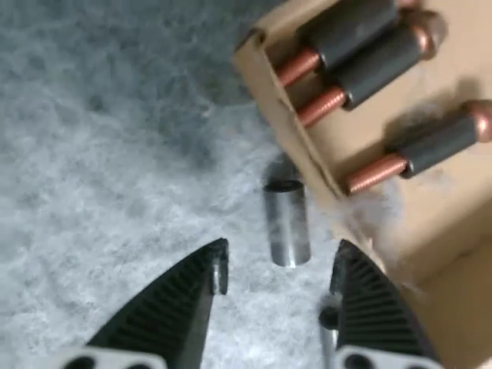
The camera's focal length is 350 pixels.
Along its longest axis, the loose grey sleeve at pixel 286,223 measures 3.8 centimetres.
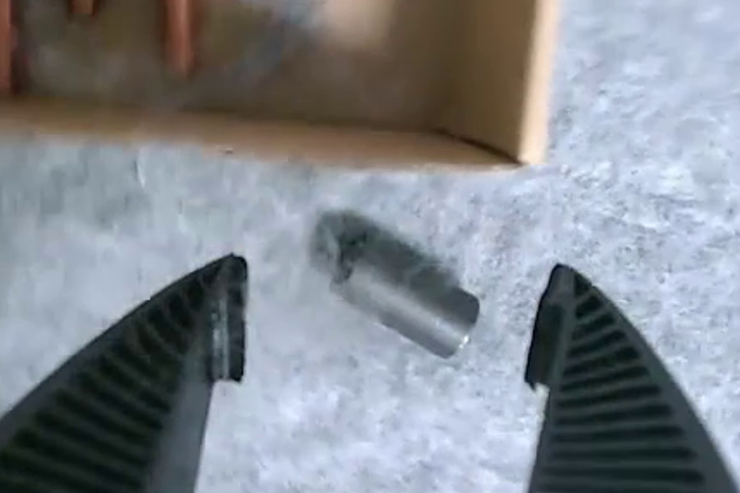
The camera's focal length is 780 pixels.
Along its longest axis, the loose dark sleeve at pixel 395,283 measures 4.5 centimetres.
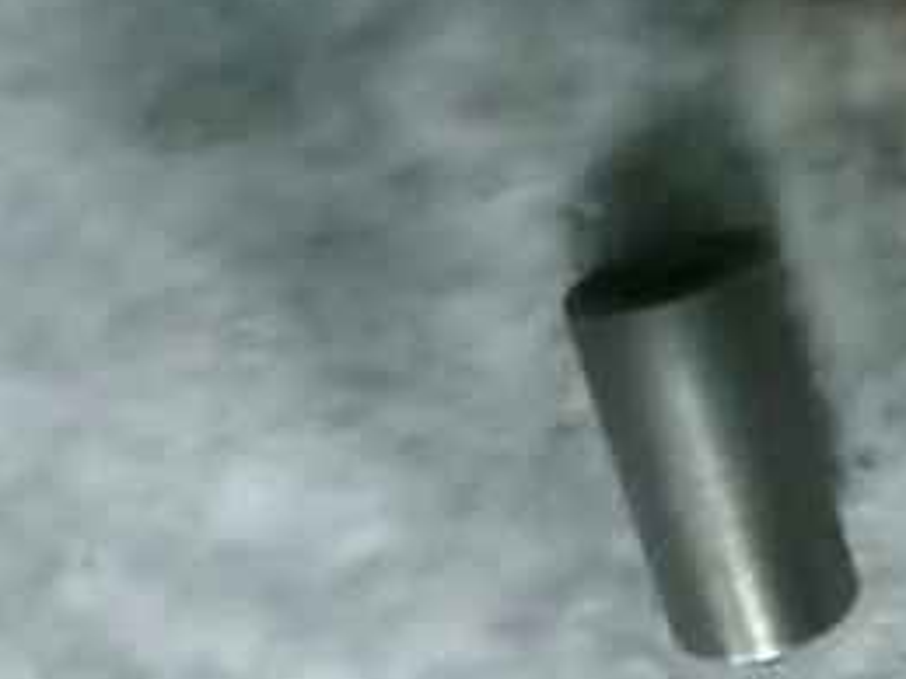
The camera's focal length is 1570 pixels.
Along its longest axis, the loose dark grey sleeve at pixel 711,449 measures 3.8 centimetres.
